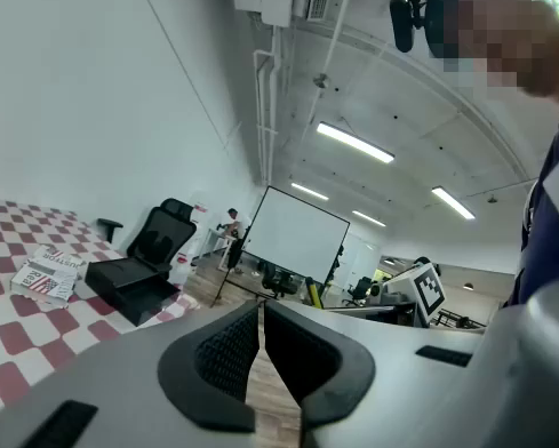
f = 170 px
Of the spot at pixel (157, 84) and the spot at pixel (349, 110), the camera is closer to the spot at pixel (157, 84).
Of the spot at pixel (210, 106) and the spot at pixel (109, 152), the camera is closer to the spot at pixel (109, 152).
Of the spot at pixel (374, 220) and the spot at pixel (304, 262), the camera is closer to the spot at pixel (304, 262).
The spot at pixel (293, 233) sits 2.17 m from the camera.
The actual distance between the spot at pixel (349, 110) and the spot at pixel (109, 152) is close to 3.38 m.
